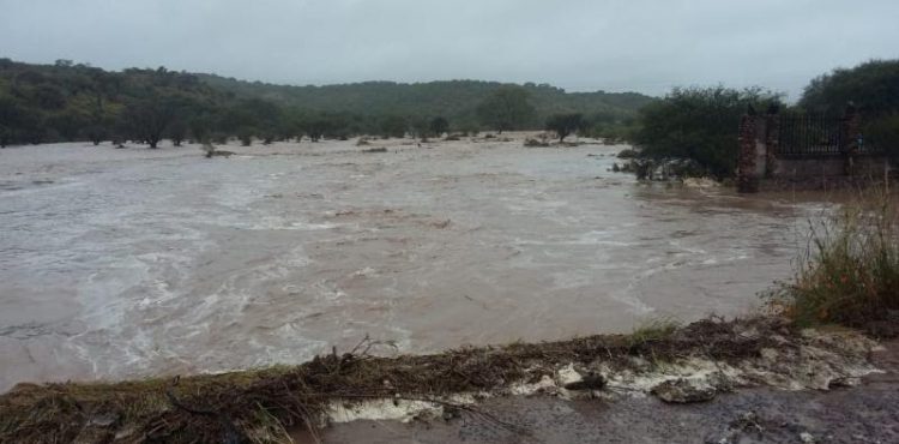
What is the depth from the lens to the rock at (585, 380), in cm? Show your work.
Opposite edges: (564, 385), (606, 384)
Real size across the view ≈ 25.0 cm
Size in pixels = √((606 - 564)² + (385 - 384)²) = 42 px
Focal length ≈ 690 px
Depth = focal length · real size / size in pixels = 690 · 25.0 / 42 = 410.7 cm
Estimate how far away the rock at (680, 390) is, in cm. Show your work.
Opposite edges: (650, 390), (717, 390)
Real size across the view ≈ 39.6 cm
Size in pixels = 717 - 650 = 67 px
Depth = focal length · real size / size in pixels = 690 · 39.6 / 67 = 407.8 cm
